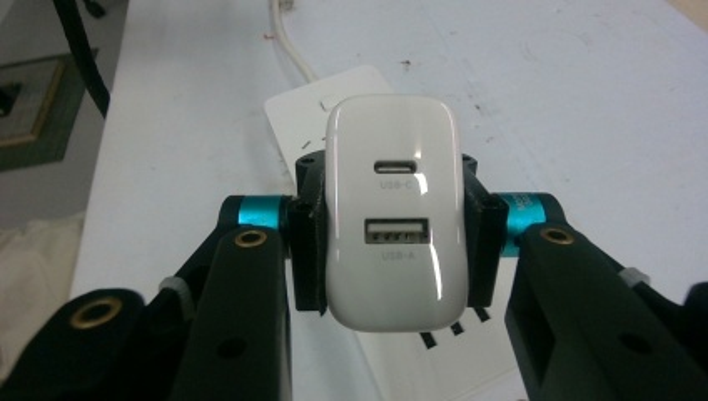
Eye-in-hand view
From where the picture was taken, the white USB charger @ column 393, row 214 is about 90mm away.
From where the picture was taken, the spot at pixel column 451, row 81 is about 294mm away.
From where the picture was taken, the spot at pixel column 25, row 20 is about 1670mm away.
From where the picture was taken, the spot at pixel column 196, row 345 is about 51mm away.
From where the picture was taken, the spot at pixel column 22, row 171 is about 1193mm away.
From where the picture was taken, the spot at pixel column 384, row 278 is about 89mm away.
